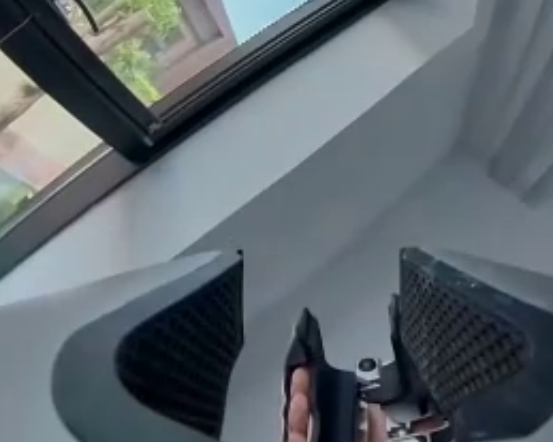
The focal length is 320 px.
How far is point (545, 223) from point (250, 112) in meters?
1.56

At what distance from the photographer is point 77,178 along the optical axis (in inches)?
32.50

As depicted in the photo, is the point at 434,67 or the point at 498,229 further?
the point at 498,229

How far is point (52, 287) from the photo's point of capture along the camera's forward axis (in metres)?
0.76

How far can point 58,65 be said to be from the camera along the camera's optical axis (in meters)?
0.46

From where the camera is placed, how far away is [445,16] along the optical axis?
61.0cm

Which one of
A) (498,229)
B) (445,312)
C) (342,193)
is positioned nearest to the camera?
(445,312)

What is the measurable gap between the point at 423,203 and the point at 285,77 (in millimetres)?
1135

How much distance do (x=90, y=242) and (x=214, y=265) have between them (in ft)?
2.52

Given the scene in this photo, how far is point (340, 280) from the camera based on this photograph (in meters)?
1.58

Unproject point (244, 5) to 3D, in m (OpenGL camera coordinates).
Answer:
(-0.086, 0.474, -0.619)

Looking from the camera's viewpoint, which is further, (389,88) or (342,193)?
(342,193)

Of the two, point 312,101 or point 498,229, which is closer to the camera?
point 312,101

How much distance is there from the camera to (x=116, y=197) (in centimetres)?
77.2

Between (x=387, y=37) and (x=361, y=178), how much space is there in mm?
420

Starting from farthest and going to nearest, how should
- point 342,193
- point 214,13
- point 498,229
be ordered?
point 498,229 → point 342,193 → point 214,13

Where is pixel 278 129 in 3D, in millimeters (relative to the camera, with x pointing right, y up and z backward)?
(2, 194, -682)

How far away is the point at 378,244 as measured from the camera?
5.166 feet

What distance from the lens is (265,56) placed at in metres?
0.69

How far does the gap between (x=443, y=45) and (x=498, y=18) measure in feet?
0.84

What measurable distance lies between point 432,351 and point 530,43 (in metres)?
0.92

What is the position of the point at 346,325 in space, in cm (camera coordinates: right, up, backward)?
(30.5, -48.2, -151.1)

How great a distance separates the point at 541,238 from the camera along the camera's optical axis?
1.34m
